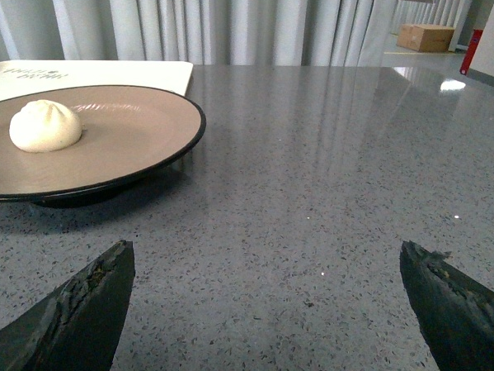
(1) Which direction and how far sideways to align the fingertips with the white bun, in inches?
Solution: 6.6 left
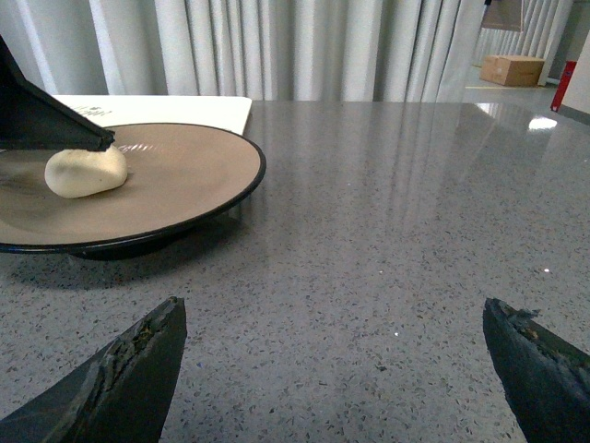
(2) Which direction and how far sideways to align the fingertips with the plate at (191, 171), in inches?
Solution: 4.0 left
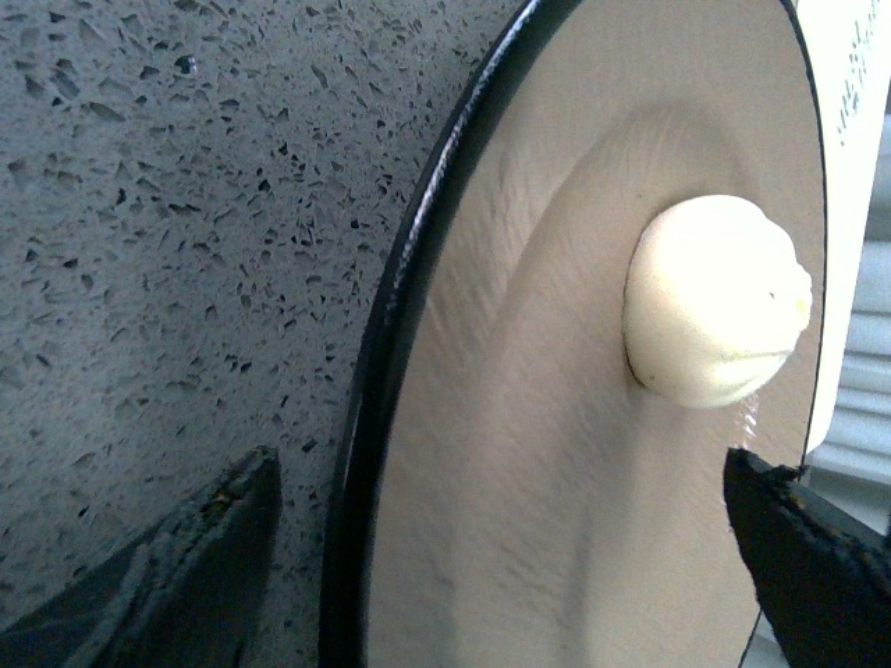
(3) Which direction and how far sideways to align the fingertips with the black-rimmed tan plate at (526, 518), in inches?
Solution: 0.4 right
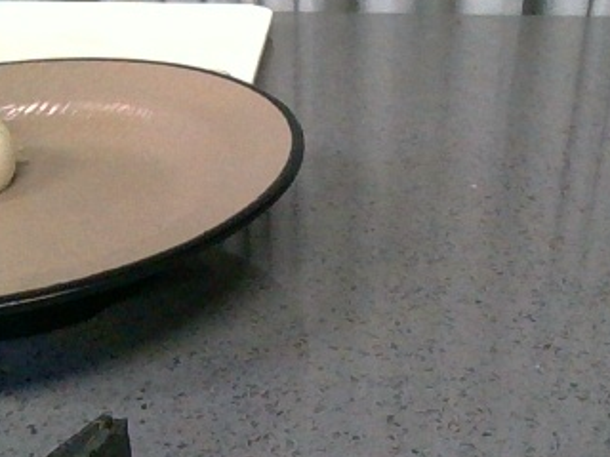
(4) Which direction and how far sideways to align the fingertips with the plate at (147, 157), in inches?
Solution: 3.9 left
